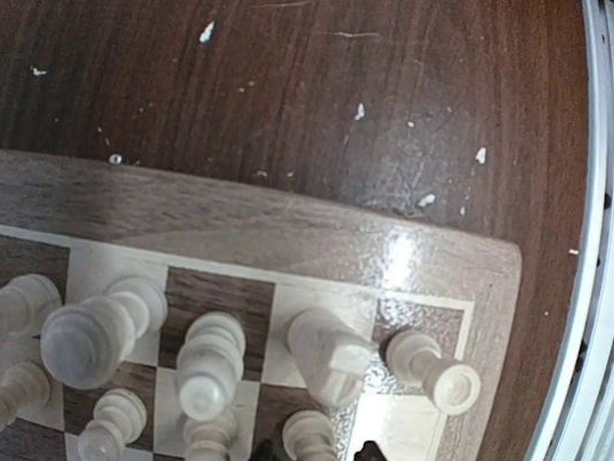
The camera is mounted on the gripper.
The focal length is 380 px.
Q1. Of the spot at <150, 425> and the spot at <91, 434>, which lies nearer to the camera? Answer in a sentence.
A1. The closer one is the spot at <91, 434>.

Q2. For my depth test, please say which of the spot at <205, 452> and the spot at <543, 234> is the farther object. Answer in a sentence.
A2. The farther one is the spot at <543, 234>.

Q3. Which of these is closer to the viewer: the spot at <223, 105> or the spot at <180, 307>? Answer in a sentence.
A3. Pretty sure it's the spot at <180, 307>.

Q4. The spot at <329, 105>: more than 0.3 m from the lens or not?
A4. No

